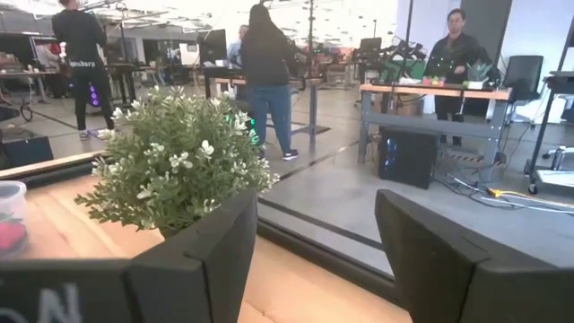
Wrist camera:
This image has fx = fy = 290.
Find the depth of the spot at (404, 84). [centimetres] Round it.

Estimated at 288 centimetres.

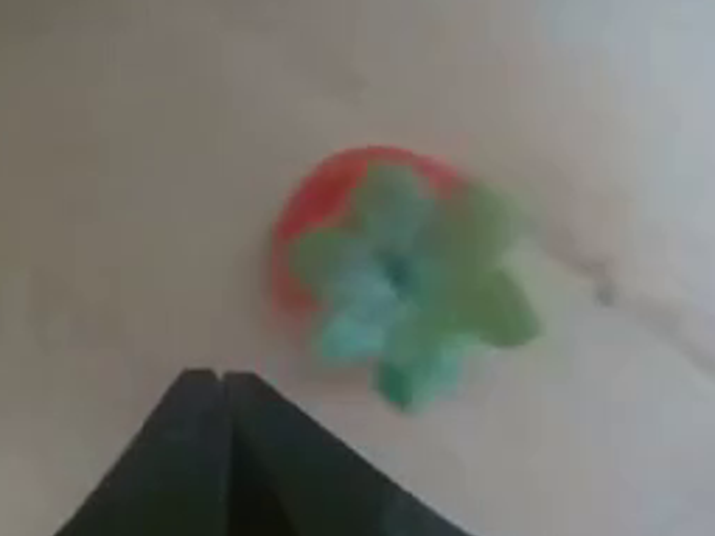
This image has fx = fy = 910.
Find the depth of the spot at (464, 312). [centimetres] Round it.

Estimated at 12 centimetres.

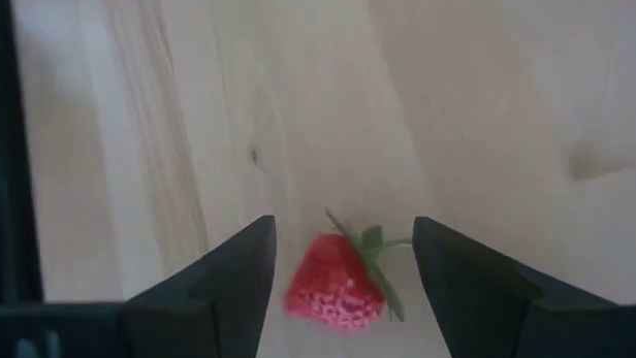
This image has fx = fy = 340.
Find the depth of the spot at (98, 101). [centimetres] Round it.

Estimated at 17 centimetres.

